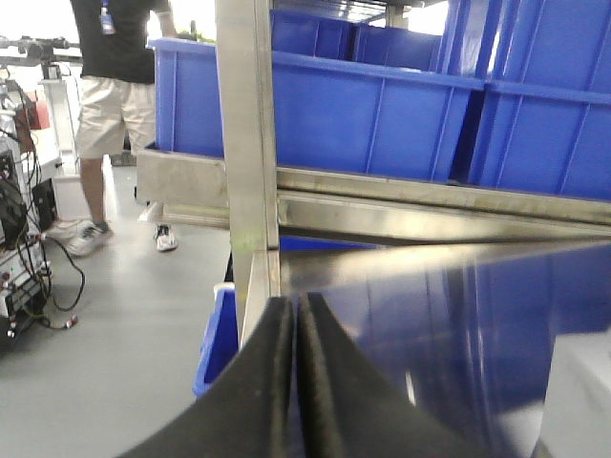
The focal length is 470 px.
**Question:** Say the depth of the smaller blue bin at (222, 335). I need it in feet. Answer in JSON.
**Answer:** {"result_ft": 3.5}

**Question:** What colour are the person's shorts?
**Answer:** Light beige.

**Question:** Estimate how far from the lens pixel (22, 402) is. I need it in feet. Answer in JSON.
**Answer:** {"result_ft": 5.2}

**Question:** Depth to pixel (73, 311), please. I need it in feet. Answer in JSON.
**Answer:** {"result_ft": 6.9}

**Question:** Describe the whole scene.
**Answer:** A metal frame with a shiny, reflective surface fills much of the view, with large blue containers along the upper part. A person in a black top, light shorts and sneakers stands on a grey floor at the left, near some dark cables. A pale, blurry object is at the lower right edge.

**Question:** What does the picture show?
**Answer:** It shows a metal-framed structure with a shiny surface and blue containers on it, with a person standing in the background.

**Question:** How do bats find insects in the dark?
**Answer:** Many bats make high-pitched calls and listen for the echoes.

